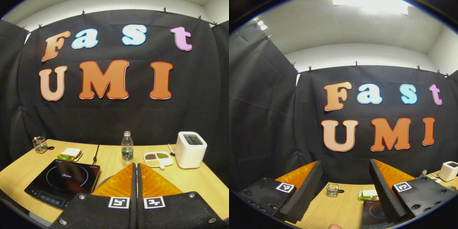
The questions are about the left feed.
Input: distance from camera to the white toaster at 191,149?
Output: 16.8 inches
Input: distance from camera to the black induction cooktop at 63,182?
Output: 14.1 inches
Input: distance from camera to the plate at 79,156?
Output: 25.4 inches
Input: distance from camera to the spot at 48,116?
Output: 35.5 inches
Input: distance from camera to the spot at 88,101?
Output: 32.5 inches
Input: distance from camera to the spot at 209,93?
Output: 27.0 inches
